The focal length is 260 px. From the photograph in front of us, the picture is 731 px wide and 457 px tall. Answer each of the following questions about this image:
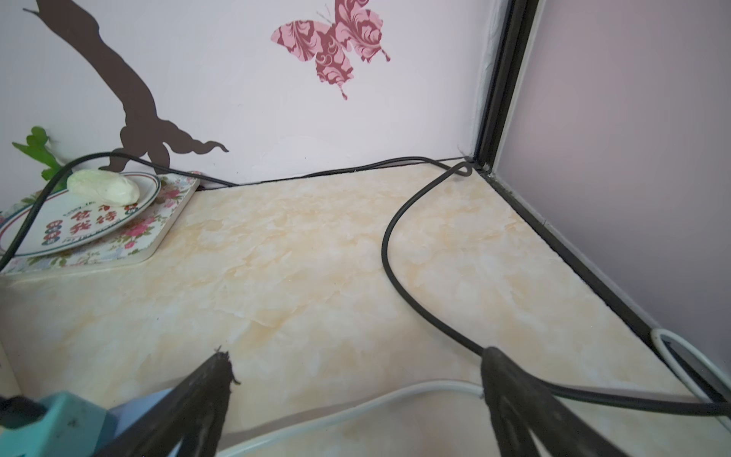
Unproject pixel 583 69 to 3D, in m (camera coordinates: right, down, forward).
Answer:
(0.286, -0.176, 0.321)

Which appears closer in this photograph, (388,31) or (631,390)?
(631,390)

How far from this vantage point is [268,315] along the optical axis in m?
0.26

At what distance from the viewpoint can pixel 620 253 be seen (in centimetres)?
29.4

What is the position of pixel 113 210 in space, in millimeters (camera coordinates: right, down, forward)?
(-386, -14, 408)

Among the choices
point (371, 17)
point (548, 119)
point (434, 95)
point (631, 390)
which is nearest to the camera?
point (631, 390)

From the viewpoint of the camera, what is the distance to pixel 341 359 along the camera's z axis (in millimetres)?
220

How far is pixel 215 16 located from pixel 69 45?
0.22 metres

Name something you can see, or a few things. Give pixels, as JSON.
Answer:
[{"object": "white cable", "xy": [381, 401]}]

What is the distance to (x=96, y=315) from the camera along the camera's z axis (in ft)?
0.89

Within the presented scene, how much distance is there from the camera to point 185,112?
438mm

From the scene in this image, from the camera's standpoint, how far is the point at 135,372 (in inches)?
8.81

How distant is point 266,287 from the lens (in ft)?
0.94

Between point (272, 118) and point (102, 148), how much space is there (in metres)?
0.30

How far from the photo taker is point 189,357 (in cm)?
23.2

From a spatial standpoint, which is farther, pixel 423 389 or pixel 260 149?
pixel 260 149

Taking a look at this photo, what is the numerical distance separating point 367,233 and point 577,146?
0.979 ft

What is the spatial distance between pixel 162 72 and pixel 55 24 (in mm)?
131
